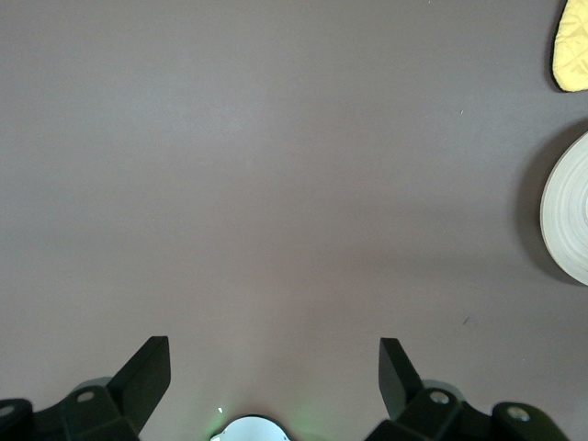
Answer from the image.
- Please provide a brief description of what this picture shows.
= The picture shows a mostly bare grey surface viewed from above, with two black gripper fingers at the bottom and a few objects partly visible at the edges.
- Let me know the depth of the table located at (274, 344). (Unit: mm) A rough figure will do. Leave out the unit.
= 694
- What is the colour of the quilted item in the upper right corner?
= Yellow
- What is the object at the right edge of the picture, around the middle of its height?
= It is a round, white object with concentric rings, partly cut off by the edge of the picture.
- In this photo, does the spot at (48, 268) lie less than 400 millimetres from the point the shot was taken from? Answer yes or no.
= no
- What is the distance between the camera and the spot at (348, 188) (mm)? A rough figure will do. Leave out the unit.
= 626
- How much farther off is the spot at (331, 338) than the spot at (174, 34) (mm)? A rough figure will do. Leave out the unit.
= 93
